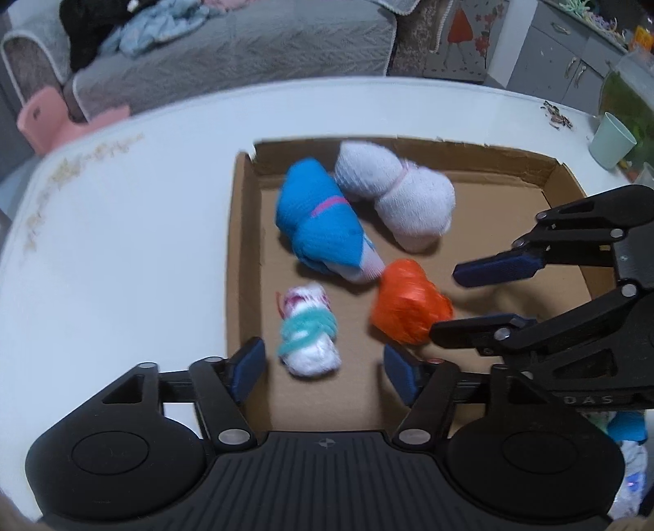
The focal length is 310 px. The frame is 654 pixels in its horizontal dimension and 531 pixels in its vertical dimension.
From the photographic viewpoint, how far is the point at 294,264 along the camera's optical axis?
0.671ft

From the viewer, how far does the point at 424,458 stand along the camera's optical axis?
0.178 ft

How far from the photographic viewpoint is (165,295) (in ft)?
0.633

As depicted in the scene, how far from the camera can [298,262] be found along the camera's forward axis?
20.5cm

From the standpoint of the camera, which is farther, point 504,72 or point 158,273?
point 504,72

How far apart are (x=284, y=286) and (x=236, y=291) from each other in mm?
49

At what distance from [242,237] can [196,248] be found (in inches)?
2.39

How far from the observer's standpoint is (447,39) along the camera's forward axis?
3.095ft

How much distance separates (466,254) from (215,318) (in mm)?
185

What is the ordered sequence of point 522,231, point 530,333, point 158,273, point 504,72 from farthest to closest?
1. point 504,72
2. point 522,231
3. point 158,273
4. point 530,333

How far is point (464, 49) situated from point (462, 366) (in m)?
1.475

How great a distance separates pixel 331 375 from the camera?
0.567 ft

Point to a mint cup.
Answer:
(613, 140)

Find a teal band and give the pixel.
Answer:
(308, 330)

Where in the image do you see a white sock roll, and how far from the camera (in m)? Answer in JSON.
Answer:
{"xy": [404, 200], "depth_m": 0.179}

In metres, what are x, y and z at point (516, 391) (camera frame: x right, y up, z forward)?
(0.060, -0.036, 0.079)

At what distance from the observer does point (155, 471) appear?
0.150 feet

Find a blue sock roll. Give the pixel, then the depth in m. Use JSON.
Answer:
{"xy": [322, 229], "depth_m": 0.171}

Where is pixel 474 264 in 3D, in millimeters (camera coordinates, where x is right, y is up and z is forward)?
(94, 9, 178)

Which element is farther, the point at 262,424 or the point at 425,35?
the point at 425,35

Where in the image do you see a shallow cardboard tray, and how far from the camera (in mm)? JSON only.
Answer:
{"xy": [240, 253], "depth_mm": 166}

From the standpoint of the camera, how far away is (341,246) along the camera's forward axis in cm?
17.0
